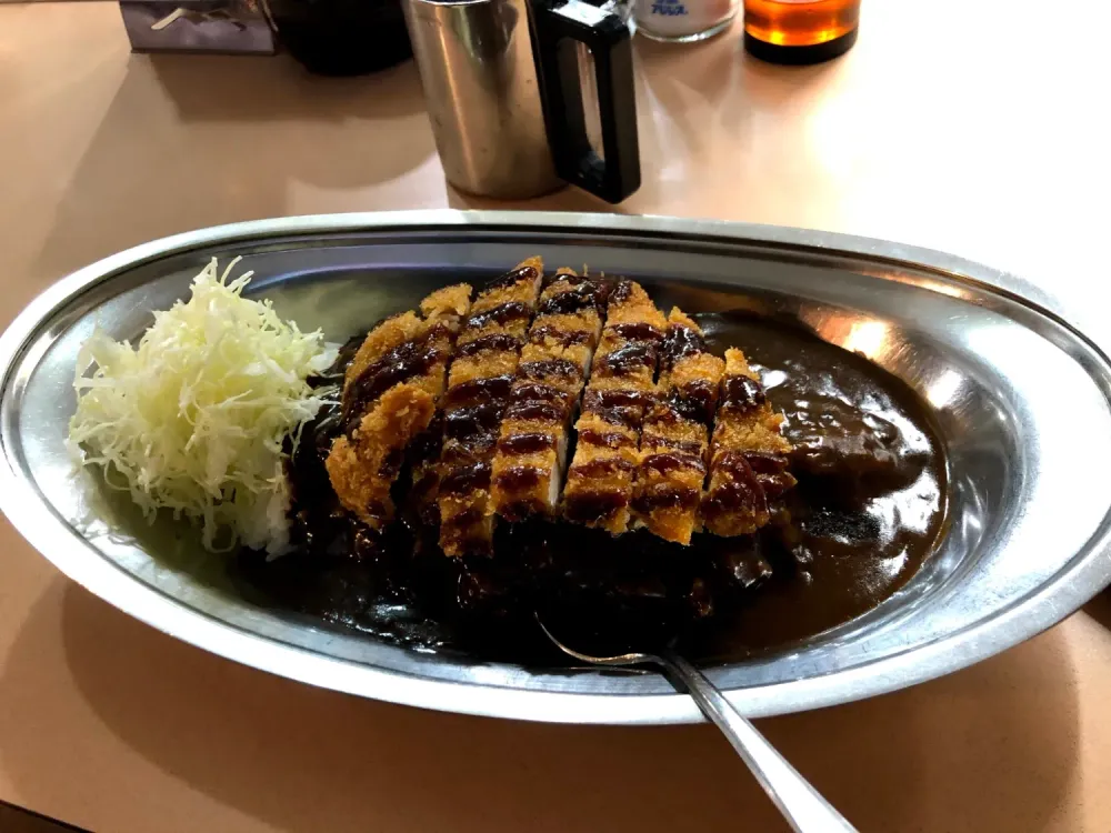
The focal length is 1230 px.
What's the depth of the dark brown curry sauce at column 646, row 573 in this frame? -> 28.7 cm
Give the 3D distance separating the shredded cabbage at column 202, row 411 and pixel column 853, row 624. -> 17.2 cm
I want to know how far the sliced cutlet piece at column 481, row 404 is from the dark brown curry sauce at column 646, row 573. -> 5.9 cm
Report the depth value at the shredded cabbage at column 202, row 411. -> 31.9 cm
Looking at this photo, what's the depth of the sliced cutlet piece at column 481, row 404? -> 30.5 cm
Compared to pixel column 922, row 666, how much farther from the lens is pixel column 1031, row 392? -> 5.0 cm
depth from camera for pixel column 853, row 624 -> 28.3 cm
